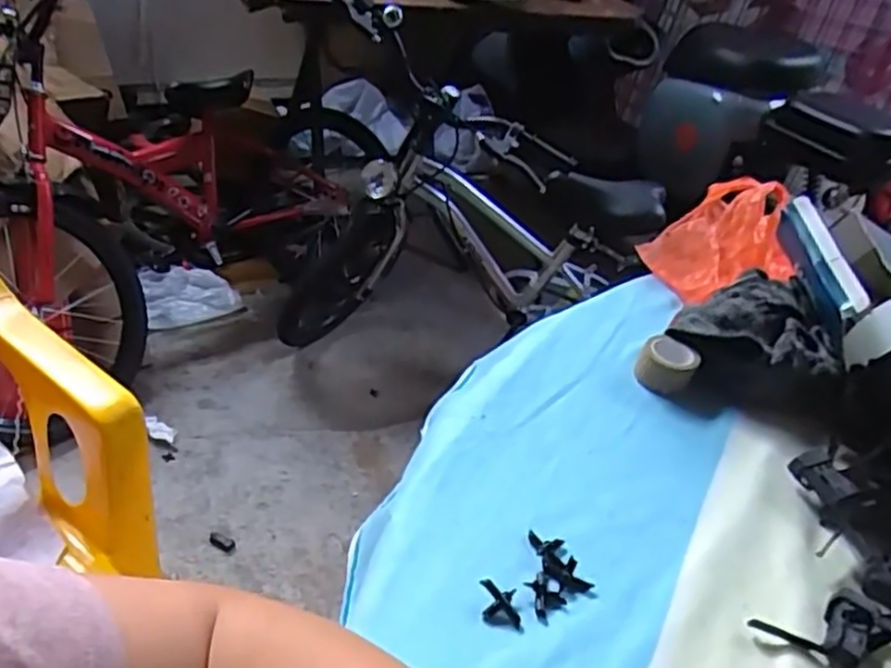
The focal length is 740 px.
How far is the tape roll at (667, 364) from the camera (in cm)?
51.7
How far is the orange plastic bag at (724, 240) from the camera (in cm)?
62.7
